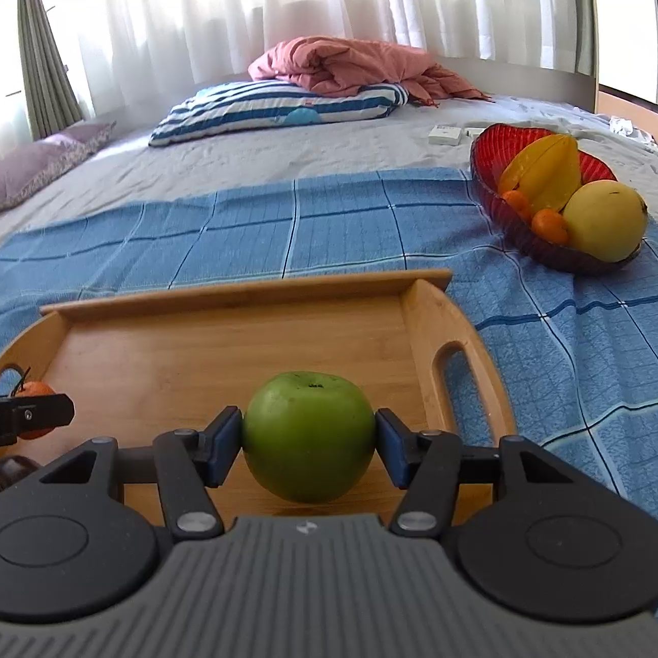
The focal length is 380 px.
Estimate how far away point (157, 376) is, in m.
0.248
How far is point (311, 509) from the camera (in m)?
0.162
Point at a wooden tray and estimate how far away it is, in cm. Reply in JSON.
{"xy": [142, 366], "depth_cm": 25.6}
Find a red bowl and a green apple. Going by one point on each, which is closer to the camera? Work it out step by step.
Red bowl: at (494, 149), depth ≈ 35.1 cm
Green apple: at (308, 425), depth ≈ 11.6 cm
Compare the depths: 11.6 < 35.1
Answer: green apple
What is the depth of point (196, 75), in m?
1.207
